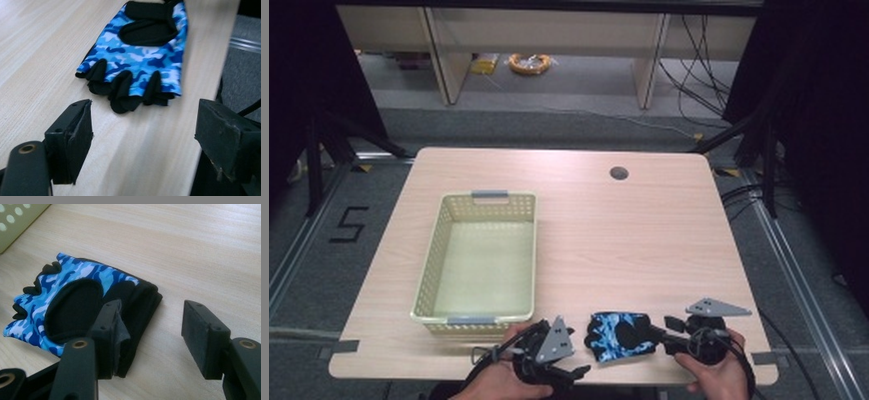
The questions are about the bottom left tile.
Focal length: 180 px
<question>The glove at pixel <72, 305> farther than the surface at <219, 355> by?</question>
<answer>56 mm</answer>
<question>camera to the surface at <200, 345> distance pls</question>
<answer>77 mm</answer>
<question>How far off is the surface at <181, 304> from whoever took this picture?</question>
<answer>140 mm</answer>
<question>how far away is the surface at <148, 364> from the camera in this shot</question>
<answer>125 mm</answer>
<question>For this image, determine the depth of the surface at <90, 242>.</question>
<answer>205 mm</answer>
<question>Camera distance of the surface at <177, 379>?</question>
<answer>115 mm</answer>
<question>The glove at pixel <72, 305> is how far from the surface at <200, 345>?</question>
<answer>88 mm</answer>
